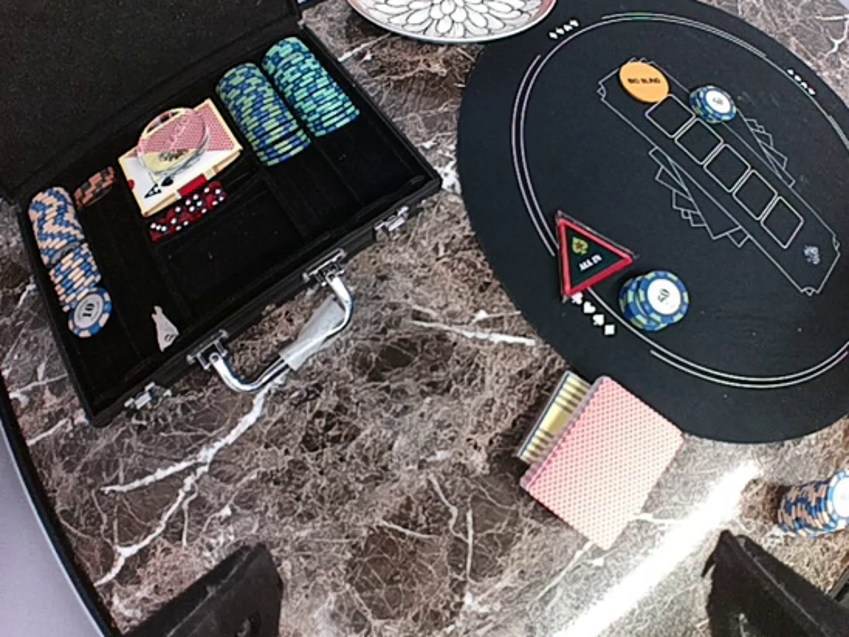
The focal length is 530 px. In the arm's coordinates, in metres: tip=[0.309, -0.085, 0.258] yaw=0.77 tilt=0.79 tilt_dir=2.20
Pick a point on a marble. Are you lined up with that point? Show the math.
Marble: at (369, 468)
Where the gripper would land if lowered straight down: (439, 516)
Error right in the picture ≈ -0.044 m
Error up in the picture ≈ 0.030 m
Picture right, in the arm's axes = (cos(yaw), sin(yaw)) = (cos(0.77), sin(0.77)) = (0.718, 0.696)
Picture up, in the arm's axes = (-sin(yaw), cos(yaw)) = (-0.696, 0.718)
Move = error right × picture right + error up × picture up = -0.044 × (0.718, 0.696) + 0.030 × (-0.696, 0.718) = (-0.052, -0.009) m
Target = tip + move = (0.309, -0.085) + (-0.052, -0.009) = (0.257, -0.094) m
Distance to move = √((-0.052)² + (-0.009)²) = 0.053 m
Lined up (within 0.02 m)? 0.053 ≥ 0.02, so no
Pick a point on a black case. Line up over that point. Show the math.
Black case: at (126, 19)
Where the gripper would land if lowered straight down: (439, 516)
Error right in the picture ≈ -0.249 m
Error up in the picture ≈ 0.319 m
Picture right, in the arm's axes = (cos(yaw), sin(yaw)) = (cos(0.77), sin(0.77)) = (0.718, 0.696)
Picture up, in the arm's axes = (-sin(yaw), cos(yaw)) = (-0.696, 0.718)
Move = error right × picture right + error up × picture up = -0.249 × (0.718, 0.696) + 0.319 × (-0.696, 0.718) = (-0.401, 0.056) m
Target = tip + move = (0.309, -0.085) + (-0.401, 0.056) = (-0.092, -0.029) m
Distance to move = √((-0.401)² + 0.056²) = 0.405 m
Lined up before moving (within 0.02 m)? 0.405 ≥ 0.02, so no
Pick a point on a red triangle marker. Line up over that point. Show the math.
Red triangle marker: at (591, 256)
Where the gripper would land if lowered straight down: (439, 516)
Error right in the picture ≈ 0.110 m
Error up in the picture ≈ 0.181 m
Picture right, in the arm's axes = (cos(yaw), sin(yaw)) = (cos(0.77), sin(0.77)) = (0.718, 0.696)
Picture up, in the arm's axes = (-sin(yaw), cos(yaw)) = (-0.696, 0.718)
Move = error right × picture right + error up × picture up = 0.110 × (0.718, 0.696) + 0.181 × (-0.696, 0.718) = (-0.047, 0.207) m
Target = tip + move = (0.309, -0.085) + (-0.047, 0.207) = (0.262, 0.122) m
Distance to move = √((-0.047)² + 0.207²) = 0.212 m
Lined up before moving (within 0.02 m)? 0.212 ≥ 0.02, so no
